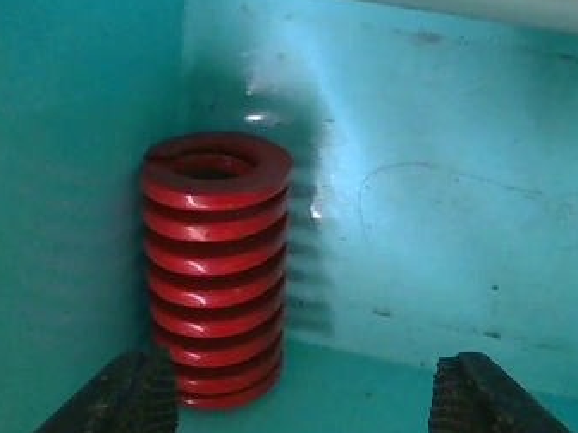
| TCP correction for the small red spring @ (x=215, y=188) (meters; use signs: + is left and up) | (+0.017, +0.014) |
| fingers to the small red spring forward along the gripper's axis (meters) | 0.035 |
